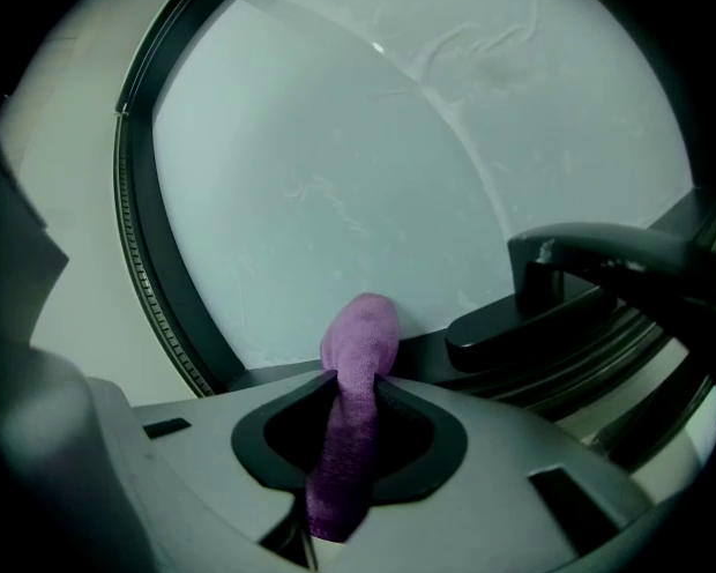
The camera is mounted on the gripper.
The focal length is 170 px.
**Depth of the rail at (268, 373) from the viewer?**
209 millimeters.

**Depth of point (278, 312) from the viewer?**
184 millimeters.

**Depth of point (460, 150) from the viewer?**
86 millimeters.

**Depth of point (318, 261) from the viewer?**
147 millimeters.

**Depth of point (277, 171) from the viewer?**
127 millimeters.

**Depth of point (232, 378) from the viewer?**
242 millimeters.

